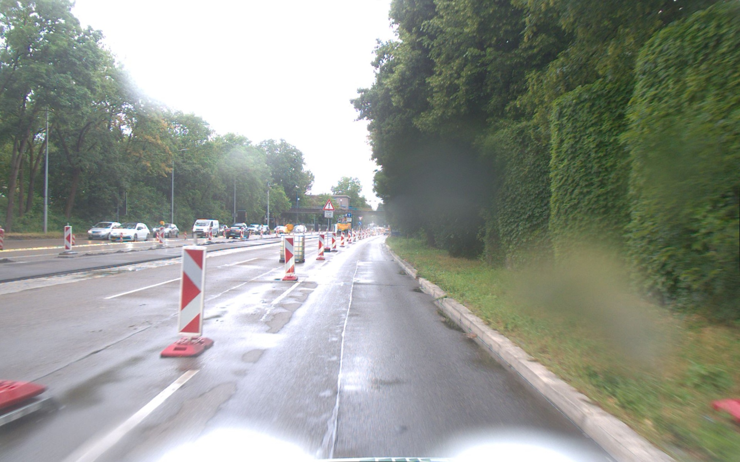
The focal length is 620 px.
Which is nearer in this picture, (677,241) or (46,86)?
(677,241)

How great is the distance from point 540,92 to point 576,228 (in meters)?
4.70

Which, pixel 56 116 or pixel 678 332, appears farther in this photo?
pixel 56 116

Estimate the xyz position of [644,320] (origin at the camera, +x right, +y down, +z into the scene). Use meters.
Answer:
(3.34, 1.11, 7.76)

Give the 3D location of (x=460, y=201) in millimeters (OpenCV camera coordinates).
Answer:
(3672, -1077, 27144)

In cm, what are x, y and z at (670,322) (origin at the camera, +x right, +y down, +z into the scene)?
(361, 111, 762)

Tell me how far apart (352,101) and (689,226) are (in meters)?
22.3

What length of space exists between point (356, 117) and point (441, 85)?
8.38 meters

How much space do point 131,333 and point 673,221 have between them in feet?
24.8

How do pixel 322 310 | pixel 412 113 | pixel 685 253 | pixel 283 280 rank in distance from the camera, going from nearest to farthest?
pixel 685 253
pixel 322 310
pixel 283 280
pixel 412 113

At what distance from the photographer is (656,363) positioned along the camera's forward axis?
6.15 m

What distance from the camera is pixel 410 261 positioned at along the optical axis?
25.6 m

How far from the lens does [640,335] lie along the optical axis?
764cm

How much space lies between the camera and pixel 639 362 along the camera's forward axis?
6297mm

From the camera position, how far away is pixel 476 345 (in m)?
8.25

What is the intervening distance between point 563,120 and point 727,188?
7.53m

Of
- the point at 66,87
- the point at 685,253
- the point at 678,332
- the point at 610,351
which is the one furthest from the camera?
the point at 66,87

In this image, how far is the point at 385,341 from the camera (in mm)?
8421

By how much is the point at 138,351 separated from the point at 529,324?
503 centimetres

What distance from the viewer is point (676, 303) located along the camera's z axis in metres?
9.51

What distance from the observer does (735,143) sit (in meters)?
7.43

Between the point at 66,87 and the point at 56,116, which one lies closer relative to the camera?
the point at 66,87

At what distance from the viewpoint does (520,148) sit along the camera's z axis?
1847cm
